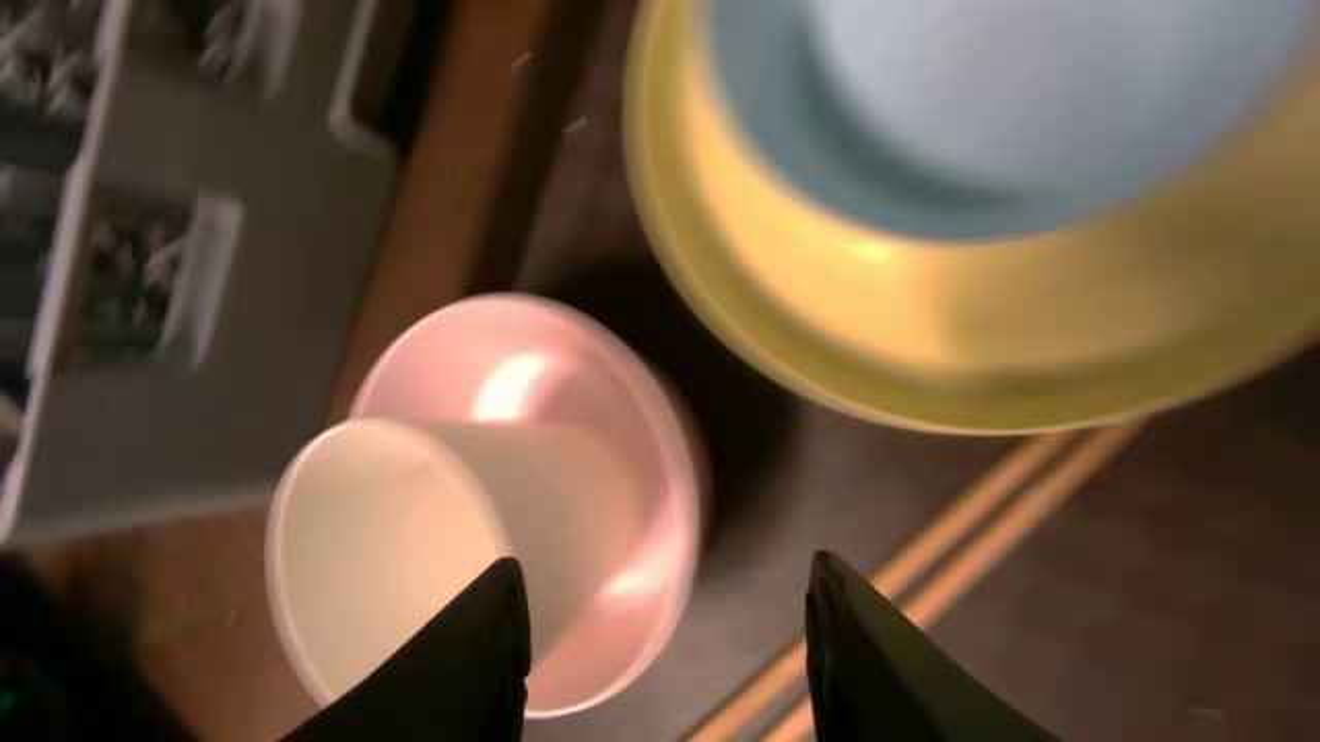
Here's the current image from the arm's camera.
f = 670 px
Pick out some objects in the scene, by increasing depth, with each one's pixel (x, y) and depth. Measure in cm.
- yellow plate: [1201, 283]; 16.0 cm
- white cup: [376, 526]; 18.4 cm
- blue bowl: [929, 120]; 18.6 cm
- pink bowl: [506, 357]; 21.6 cm
- gray plastic crate: [213, 254]; 21.9 cm

